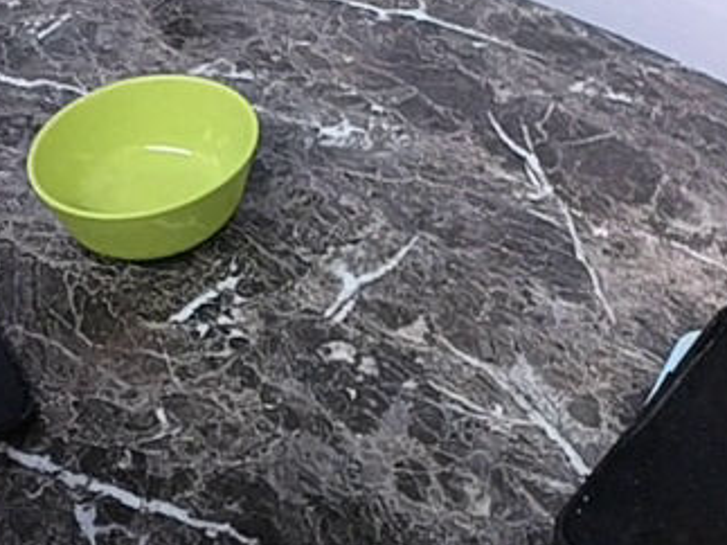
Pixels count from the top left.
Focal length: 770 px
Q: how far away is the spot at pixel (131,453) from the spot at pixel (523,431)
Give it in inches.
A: around 6.4 inches
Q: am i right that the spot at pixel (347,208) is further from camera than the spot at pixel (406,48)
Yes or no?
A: no
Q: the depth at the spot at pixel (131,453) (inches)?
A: around 11.8 inches
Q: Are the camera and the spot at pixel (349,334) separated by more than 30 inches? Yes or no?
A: no
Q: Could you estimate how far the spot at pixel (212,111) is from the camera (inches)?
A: around 15.5 inches
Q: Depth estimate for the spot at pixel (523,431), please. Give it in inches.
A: around 12.4 inches
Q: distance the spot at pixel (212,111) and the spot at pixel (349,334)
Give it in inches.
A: around 5.6 inches
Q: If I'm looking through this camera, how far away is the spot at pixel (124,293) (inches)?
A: around 14.2 inches
